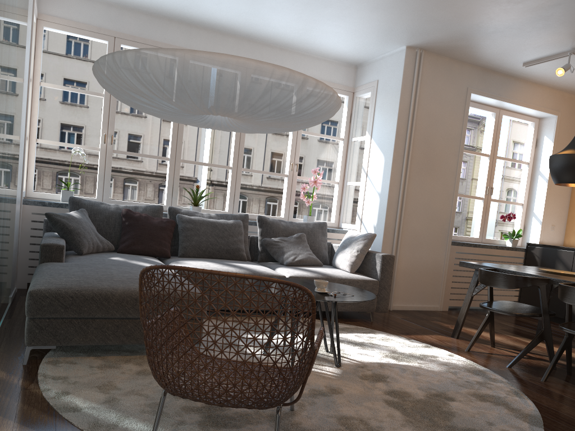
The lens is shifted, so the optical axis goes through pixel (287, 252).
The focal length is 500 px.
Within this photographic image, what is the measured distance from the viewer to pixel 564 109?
20.4 ft

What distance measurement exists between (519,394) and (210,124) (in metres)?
2.54

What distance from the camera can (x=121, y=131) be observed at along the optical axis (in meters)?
56.6

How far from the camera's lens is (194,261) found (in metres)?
4.26

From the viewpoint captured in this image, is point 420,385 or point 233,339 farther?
point 233,339

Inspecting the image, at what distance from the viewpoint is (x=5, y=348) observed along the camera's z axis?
9.34 feet

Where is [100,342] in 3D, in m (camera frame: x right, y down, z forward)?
(-1.04, 0.50, 2.76)

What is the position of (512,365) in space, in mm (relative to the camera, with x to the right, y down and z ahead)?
(1623, 810, 3583)

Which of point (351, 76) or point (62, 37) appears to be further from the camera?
point (62, 37)

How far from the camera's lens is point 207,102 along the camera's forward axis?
260 cm

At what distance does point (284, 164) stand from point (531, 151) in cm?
4923

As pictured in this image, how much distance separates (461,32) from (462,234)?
56178 millimetres

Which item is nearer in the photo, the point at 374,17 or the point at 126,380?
the point at 126,380

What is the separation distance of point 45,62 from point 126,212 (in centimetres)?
6022

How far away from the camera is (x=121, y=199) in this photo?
57066 millimetres

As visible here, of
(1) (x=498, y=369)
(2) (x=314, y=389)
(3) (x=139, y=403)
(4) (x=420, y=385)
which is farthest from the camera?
(1) (x=498, y=369)

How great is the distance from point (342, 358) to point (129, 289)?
4.73 feet

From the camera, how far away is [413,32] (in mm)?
4784

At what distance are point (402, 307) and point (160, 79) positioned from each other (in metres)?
3.90

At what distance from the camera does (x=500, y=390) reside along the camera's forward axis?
3017mm

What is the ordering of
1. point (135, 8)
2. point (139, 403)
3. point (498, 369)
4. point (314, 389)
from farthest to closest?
1. point (135, 8)
2. point (498, 369)
3. point (314, 389)
4. point (139, 403)

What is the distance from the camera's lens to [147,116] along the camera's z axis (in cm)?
5667

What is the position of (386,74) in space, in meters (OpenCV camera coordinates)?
(1.09, -1.96, 5.45)
